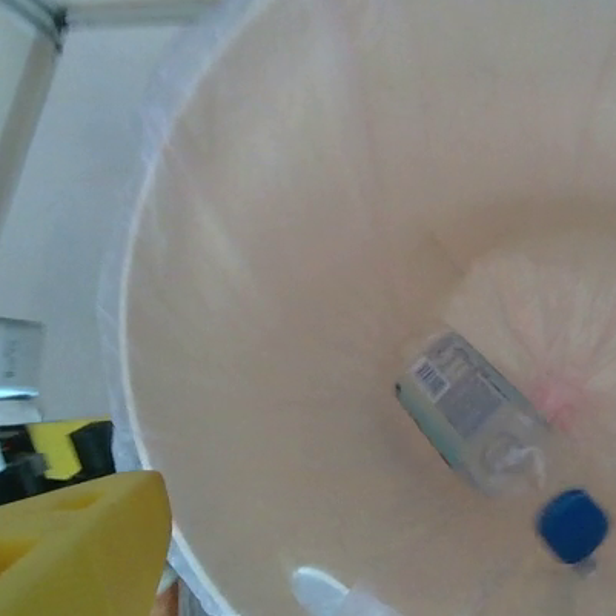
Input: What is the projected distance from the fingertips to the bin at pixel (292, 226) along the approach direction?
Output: That'd be 182 mm.
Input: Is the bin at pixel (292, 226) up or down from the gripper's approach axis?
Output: The gripper should go down.
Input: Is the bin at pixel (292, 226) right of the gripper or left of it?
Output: From what I can see, left.
